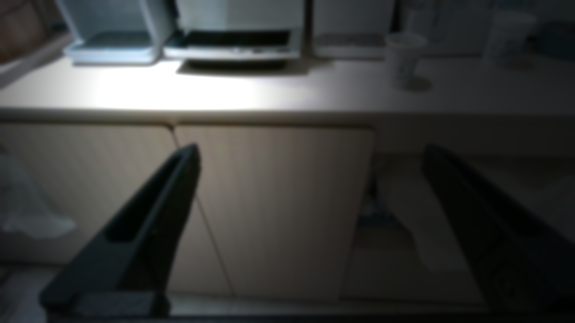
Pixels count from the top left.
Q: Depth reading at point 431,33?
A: 67.1 centimetres
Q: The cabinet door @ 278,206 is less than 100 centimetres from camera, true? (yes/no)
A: Yes
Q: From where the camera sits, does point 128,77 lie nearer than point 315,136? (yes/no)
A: No
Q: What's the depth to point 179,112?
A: 57.4 centimetres
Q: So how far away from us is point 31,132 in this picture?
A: 62.7 centimetres
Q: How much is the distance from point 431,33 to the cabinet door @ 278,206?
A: 54.3 centimetres
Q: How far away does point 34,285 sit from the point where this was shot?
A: 126.2 centimetres
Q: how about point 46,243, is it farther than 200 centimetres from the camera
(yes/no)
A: No
